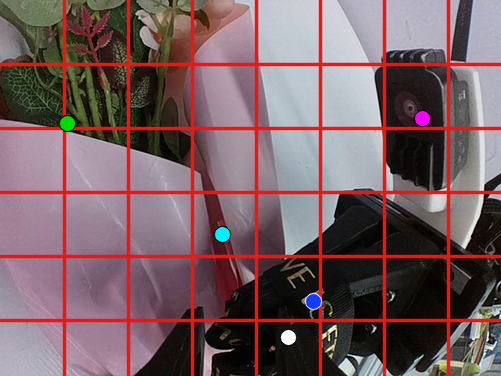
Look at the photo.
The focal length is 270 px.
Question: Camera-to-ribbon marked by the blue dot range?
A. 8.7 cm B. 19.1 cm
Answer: A. 8.7 cm

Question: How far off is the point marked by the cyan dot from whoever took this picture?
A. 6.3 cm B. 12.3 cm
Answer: B. 12.3 cm

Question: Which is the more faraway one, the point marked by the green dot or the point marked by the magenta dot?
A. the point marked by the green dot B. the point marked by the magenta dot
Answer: A. the point marked by the green dot

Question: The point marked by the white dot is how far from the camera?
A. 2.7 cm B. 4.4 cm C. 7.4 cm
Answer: C. 7.4 cm

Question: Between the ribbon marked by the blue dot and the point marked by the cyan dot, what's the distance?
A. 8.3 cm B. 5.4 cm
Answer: B. 5.4 cm

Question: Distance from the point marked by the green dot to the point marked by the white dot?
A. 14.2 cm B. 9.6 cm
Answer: A. 14.2 cm

